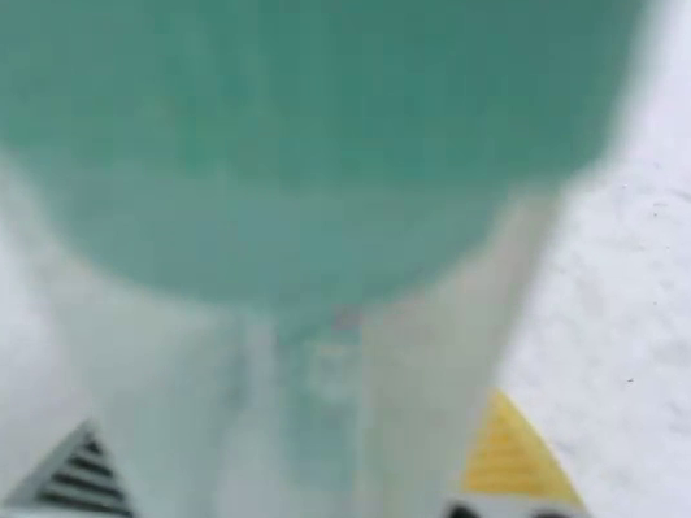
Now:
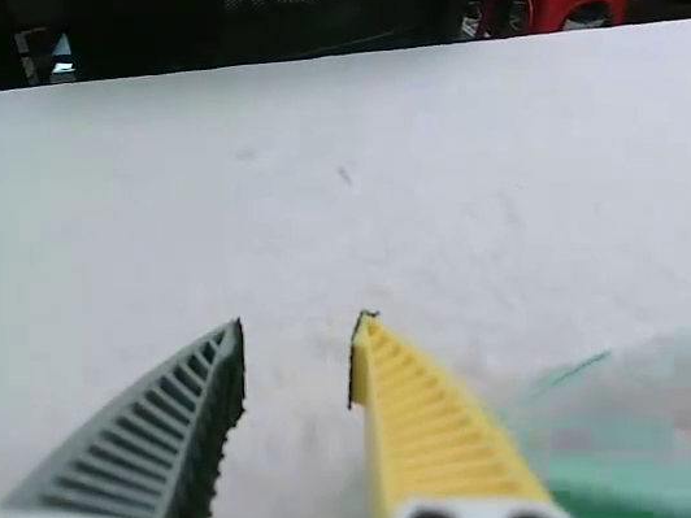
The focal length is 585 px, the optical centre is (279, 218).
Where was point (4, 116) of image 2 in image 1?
out of view
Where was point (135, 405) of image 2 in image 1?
on the gripper
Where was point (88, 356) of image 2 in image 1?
out of view
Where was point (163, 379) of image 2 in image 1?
on the gripper
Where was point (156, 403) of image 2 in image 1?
on the gripper
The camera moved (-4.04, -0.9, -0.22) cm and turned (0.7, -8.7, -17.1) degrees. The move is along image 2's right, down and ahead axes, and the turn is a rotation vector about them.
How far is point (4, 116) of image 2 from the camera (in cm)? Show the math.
In image 1: out of view, so can't triangulate
Depth ≈ 41.0 cm
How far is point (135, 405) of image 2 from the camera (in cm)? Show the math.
In image 1: it moves with the camera, so can't triangulate
Depth ≈ 10.0 cm
